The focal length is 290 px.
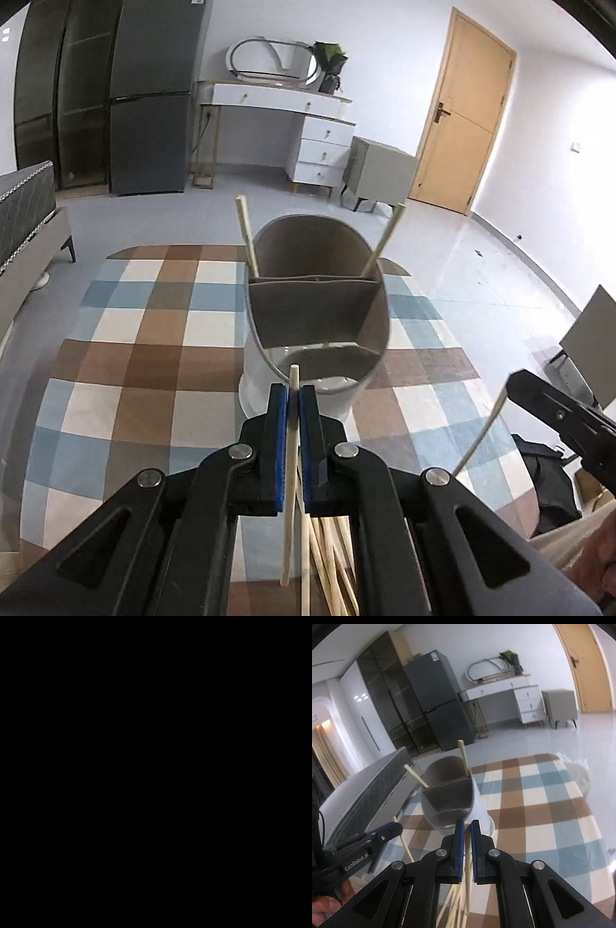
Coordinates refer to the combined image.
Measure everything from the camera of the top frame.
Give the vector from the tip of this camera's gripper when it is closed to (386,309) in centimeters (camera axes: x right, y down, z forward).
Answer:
(7.0, -4.1, 9.7)

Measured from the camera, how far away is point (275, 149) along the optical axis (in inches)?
80.38

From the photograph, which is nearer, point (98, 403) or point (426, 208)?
point (98, 403)

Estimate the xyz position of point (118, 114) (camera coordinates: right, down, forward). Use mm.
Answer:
(-1028, -1115, 1106)

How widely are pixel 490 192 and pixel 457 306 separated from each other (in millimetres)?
2187

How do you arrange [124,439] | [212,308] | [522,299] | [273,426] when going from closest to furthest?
[273,426], [124,439], [212,308], [522,299]

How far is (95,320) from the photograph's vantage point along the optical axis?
0.314 m

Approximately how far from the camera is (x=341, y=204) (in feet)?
6.290

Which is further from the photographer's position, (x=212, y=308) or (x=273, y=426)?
(x=212, y=308)

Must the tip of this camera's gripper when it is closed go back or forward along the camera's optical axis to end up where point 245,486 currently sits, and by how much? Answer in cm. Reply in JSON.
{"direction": "back", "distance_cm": 6.3}

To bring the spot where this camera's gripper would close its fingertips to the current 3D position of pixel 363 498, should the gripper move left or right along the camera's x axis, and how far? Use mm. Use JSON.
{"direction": "right", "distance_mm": 22}

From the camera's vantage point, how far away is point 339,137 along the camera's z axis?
5.439 feet

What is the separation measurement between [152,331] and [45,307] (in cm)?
79.4

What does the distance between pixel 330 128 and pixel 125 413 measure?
6.160 ft

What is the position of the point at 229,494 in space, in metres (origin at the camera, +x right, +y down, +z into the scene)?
(-0.019, 0.045, 0.059)

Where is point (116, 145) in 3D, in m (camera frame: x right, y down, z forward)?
(-1.081, -0.969, 1.223)

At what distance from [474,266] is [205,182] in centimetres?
184.5

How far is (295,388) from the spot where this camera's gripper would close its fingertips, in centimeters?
1.0

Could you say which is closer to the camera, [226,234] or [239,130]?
[226,234]

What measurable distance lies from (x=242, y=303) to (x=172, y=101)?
152.4 centimetres

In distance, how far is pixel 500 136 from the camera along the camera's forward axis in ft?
7.160

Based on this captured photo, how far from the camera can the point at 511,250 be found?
2341 mm

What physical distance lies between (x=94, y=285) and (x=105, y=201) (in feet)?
4.843

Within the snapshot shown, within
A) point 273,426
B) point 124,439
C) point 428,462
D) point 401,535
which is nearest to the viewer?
point 401,535

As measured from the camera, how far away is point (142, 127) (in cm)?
122.3

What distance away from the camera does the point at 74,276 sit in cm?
84.5

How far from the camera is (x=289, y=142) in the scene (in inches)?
75.88
